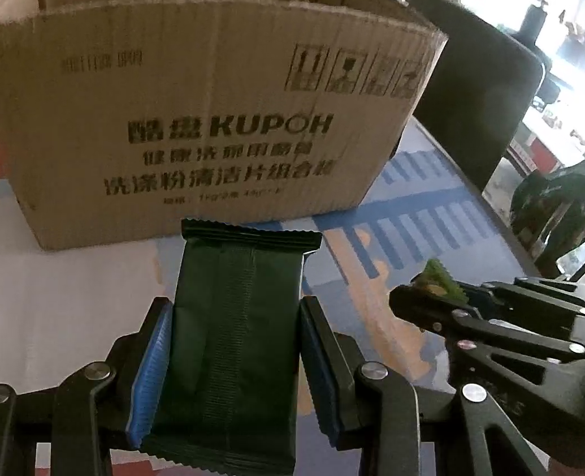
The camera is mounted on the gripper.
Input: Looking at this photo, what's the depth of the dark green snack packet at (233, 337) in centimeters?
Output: Around 11.1 centimeters.
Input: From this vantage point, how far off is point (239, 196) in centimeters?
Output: Roughly 20.3 centimeters.
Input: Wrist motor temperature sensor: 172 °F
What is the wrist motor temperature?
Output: 172 °F
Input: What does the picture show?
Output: A black gripper is at a dark green packet in front of a brown cardboard box on a striped surface.
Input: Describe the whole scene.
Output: A brown cardboard box with printed Chinese text stands on a surface with coloured stripes. In front of it, a dark green packet is between the black fingers of a gripper. Another black mechanical part reaches in from the right, with something light green at its tip.
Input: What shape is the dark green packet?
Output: Roughly rectangular
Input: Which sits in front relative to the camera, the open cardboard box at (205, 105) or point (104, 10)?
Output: Point (104, 10) is nearer the lens.
